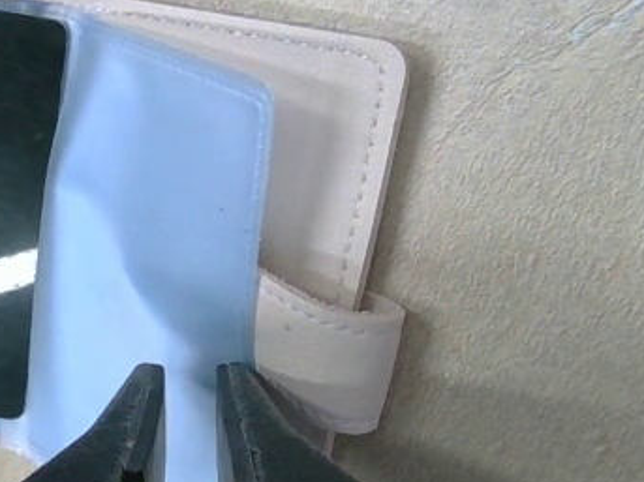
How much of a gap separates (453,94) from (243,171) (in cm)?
3.7

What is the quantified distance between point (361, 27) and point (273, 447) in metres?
0.07

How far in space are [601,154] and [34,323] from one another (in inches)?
4.48

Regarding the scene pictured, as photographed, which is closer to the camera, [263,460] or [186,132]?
[263,460]

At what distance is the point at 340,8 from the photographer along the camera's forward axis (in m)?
0.14

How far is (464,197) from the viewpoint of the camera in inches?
5.22

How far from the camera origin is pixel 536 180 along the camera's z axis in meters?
0.13

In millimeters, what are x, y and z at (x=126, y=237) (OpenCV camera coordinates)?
(-38, -1, 154)

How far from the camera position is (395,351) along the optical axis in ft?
0.45

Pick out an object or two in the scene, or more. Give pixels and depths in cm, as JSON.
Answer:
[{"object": "open card holder", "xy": [327, 115], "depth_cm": 13.8}]

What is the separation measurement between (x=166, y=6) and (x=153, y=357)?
0.07 m

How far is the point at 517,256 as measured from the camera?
131mm

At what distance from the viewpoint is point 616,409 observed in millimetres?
129

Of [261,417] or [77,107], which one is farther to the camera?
[77,107]

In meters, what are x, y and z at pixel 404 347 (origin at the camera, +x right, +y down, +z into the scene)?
(0.013, 0.018, 0.141)

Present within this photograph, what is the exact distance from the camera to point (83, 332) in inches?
6.47

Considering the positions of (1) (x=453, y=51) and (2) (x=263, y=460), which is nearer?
(2) (x=263, y=460)

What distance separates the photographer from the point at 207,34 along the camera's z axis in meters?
0.14
